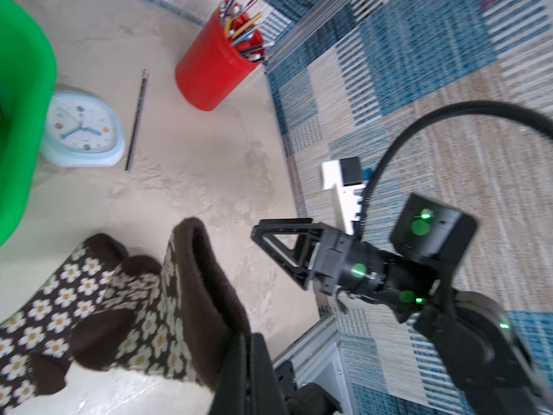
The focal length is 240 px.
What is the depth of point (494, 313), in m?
0.231
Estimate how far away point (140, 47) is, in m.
0.436
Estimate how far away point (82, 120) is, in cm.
32.2
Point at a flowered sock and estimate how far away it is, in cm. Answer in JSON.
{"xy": [14, 366], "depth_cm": 25.9}
